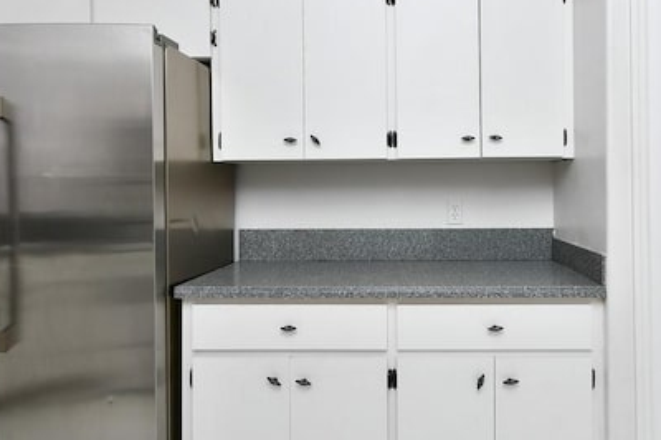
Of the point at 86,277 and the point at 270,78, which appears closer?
the point at 86,277

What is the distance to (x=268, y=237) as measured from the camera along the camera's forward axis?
2934mm

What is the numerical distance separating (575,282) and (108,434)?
1.60m

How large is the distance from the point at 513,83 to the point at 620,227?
29.9 inches

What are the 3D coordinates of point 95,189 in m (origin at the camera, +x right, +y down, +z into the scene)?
(-0.72, -0.10, 2.11)

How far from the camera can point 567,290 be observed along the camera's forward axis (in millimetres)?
2076

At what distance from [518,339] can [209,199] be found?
1292 millimetres

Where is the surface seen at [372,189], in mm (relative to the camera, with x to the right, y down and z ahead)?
(191, -137, 2891)

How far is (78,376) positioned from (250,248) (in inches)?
38.3

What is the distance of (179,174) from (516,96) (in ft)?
4.27

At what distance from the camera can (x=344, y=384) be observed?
2.21 m

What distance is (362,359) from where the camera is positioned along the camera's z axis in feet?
7.22

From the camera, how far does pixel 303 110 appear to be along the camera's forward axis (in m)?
2.60

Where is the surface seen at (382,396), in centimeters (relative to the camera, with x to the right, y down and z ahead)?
(18, 59, 220)

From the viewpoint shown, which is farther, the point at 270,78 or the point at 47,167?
the point at 270,78

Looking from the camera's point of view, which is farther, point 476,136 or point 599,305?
point 476,136

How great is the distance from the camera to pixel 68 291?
2.13m

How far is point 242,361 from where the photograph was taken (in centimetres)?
225

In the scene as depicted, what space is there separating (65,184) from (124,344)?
0.53 m

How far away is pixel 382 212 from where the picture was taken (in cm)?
288

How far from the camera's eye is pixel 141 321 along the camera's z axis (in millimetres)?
2134
